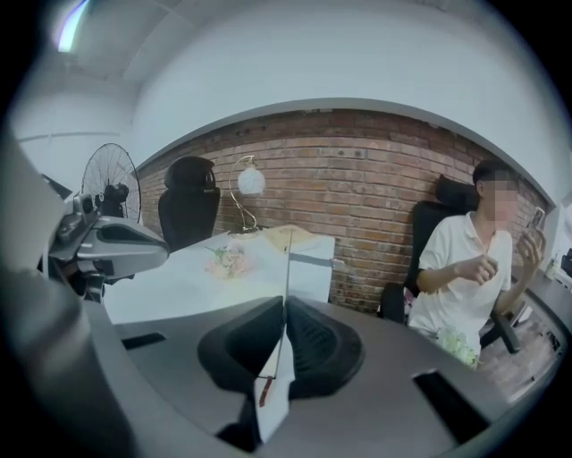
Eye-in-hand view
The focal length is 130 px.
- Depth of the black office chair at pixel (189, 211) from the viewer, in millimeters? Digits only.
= 543
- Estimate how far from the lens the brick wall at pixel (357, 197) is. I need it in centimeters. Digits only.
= 64.5
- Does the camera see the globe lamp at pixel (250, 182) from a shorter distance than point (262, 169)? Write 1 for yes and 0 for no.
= 1
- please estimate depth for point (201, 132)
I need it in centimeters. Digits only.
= 76.7
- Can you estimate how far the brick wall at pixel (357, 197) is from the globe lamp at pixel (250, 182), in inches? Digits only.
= 21.2
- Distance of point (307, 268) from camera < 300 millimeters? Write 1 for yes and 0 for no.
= 0
